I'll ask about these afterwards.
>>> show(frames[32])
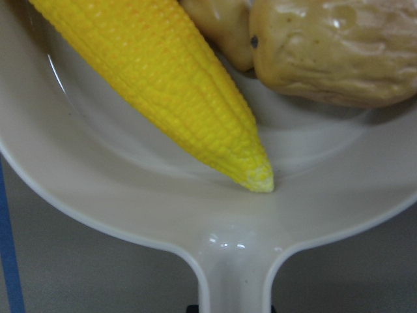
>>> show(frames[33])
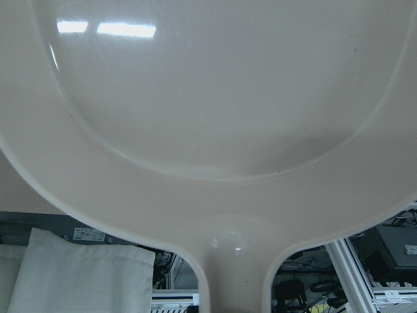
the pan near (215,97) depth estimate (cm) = 17.9
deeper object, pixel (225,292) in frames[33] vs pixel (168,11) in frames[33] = pixel (168,11) in frames[33]
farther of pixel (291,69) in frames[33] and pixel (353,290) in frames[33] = pixel (353,290) in frames[33]
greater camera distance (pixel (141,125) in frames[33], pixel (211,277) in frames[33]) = pixel (141,125) in frames[33]
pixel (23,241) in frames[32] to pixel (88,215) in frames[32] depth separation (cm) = 7.0
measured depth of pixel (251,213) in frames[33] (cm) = 15.7
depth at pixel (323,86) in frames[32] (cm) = 13.4
